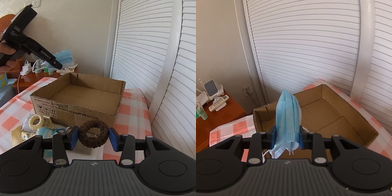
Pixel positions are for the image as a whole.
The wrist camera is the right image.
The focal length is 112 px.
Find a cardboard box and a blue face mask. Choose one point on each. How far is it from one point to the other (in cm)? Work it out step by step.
Cardboard box: at (330, 111), depth ≈ 35.1 cm
Blue face mask: at (287, 119), depth ≈ 13.3 cm
Gap across the image ≈ 14.5 cm
Depth gap = 35.1 - 13.3 = 21.8 cm
Distance = √(gap across the image² + depth gap²) = √(14.5² + 21.8²) = 26.2 cm
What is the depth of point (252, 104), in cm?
108.1
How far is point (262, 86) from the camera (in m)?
1.03
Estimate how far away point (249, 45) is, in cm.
78.0
